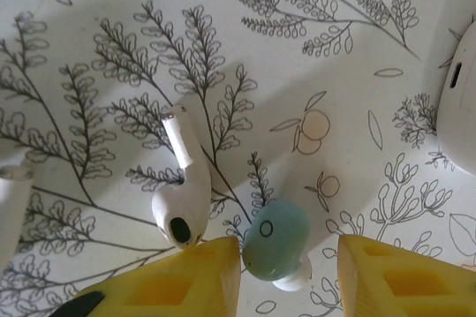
<question>Measuring how far the pale teal earbud seen at (275, 238) is from the white stemmed earbud seen at (181, 197), with the tape's end hooked on the pale teal earbud seen at (275, 238), which way does the tape run across the photo: right or left?</question>
<answer>left</answer>
<question>Does the pale teal earbud seen at (275, 238) sit sideways between the white stemmed earbud seen at (181, 197) and the image's right edge?</question>
<answer>yes</answer>
